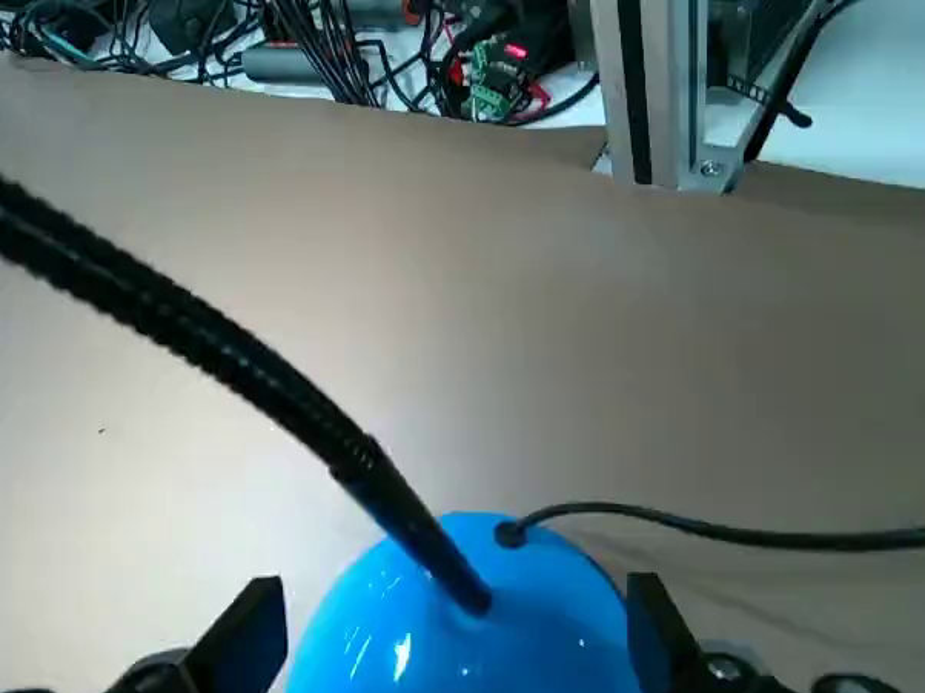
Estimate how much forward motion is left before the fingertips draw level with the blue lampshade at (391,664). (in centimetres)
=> 4.9 centimetres.
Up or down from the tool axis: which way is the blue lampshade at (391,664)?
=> Down.
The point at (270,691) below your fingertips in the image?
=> Yes.
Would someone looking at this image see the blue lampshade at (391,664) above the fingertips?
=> No.
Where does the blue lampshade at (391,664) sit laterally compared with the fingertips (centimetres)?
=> Left: 2.8 centimetres.
